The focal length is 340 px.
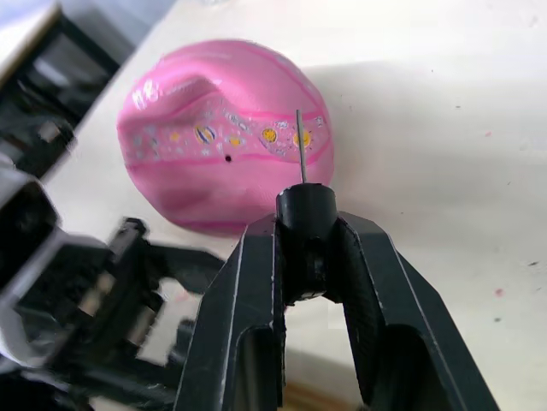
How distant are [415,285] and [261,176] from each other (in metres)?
0.184

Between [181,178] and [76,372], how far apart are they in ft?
0.551

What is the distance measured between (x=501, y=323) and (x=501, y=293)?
0.059ft

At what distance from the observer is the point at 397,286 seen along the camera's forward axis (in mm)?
65

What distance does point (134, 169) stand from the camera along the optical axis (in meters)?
0.287

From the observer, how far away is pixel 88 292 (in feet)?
0.443

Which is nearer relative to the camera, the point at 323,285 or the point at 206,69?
the point at 323,285

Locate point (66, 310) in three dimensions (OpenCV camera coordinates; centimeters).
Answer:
(-8.2, 4.1, 12.9)

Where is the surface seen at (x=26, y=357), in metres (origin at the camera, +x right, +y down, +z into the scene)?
(-0.105, 0.064, 0.139)

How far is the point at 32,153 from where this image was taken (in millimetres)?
139

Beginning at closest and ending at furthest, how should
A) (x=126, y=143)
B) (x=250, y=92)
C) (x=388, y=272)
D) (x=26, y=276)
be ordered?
(x=388, y=272)
(x=26, y=276)
(x=250, y=92)
(x=126, y=143)

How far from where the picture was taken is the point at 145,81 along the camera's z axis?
9.22 inches

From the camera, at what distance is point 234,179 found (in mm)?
257

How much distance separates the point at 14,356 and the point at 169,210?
15.2 centimetres

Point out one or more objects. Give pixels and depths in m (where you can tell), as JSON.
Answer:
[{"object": "needle", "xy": [301, 145]}, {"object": "ball", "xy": [222, 162], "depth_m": 0.270}, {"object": "black fitting", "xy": [302, 211], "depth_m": 0.090}]

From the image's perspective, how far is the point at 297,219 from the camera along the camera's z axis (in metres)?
0.089

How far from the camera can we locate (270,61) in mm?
227

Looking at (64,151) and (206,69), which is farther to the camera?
(206,69)
